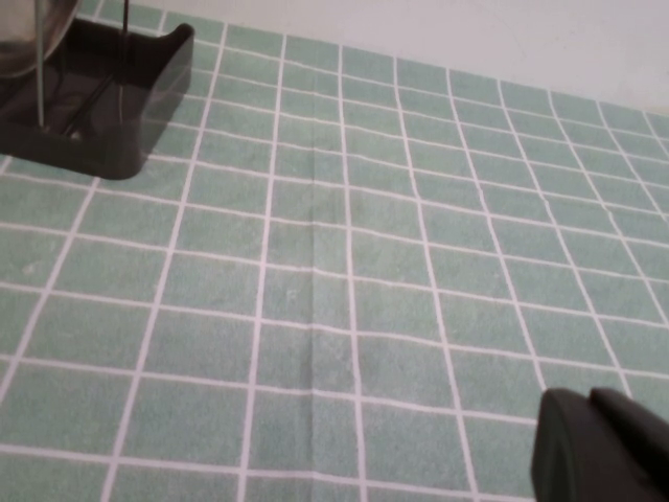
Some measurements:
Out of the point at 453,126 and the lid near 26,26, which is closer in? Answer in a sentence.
Of the point at 453,126 and the lid near 26,26, the shallower in depth is the lid near 26,26.
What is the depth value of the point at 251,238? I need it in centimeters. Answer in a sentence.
The point at 251,238 is at a depth of 36.1cm.
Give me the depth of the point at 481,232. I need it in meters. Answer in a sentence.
Seen from the camera, the point at 481,232 lies at a depth of 0.420m.
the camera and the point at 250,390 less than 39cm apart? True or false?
true
